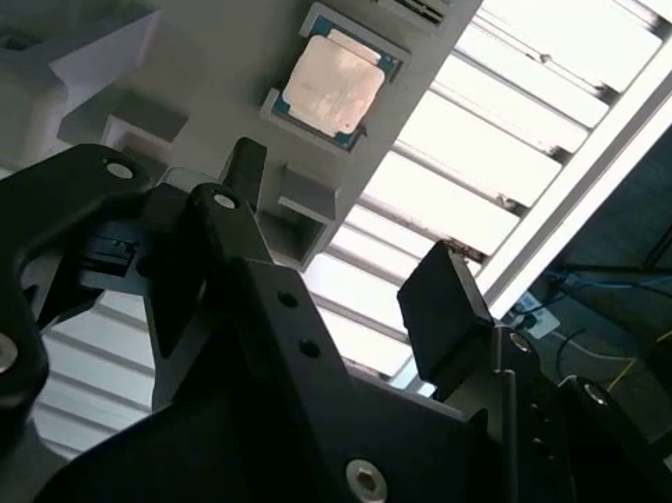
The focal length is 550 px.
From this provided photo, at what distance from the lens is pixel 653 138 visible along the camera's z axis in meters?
0.317

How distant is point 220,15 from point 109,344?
0.246m

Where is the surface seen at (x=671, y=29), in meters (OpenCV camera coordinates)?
(0.175, -0.116, 0.290)

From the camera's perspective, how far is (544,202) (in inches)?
13.30

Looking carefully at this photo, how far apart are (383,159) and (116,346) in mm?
236

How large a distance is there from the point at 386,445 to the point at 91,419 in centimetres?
42.9

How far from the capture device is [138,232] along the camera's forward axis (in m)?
0.098

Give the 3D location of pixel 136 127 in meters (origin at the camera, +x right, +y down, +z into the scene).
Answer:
(-0.098, -0.061, 0.263)

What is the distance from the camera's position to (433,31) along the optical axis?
257 mm

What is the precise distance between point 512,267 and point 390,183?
103 millimetres

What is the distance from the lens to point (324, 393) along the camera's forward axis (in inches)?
2.81

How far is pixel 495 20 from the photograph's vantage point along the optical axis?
28.4cm

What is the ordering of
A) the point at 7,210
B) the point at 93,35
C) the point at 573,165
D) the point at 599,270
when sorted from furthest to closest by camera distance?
the point at 599,270
the point at 573,165
the point at 93,35
the point at 7,210

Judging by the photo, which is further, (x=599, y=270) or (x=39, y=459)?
(x=599, y=270)

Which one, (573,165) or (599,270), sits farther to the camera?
(599,270)

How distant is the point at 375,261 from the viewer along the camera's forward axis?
0.359 meters

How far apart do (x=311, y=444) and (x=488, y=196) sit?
0.970 ft

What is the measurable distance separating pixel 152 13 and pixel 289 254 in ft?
0.472

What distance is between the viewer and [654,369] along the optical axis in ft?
4.634

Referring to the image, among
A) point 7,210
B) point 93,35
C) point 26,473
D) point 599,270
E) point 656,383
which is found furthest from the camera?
point 656,383

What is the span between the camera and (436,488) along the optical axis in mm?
75

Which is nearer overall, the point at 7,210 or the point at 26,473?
the point at 26,473

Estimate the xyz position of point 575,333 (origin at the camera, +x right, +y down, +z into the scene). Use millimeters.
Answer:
(610, 209, 1422)
